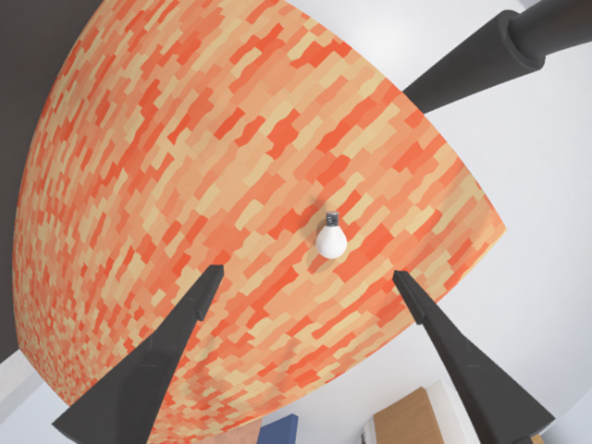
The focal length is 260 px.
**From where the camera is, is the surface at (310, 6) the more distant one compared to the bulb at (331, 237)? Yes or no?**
Yes

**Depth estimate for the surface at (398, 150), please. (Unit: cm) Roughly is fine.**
25 centimetres

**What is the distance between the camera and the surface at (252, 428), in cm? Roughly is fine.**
112 centimetres

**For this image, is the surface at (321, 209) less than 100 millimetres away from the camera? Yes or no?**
No

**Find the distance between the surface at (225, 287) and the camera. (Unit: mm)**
306 millimetres

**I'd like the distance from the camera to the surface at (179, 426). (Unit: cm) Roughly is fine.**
42 centimetres

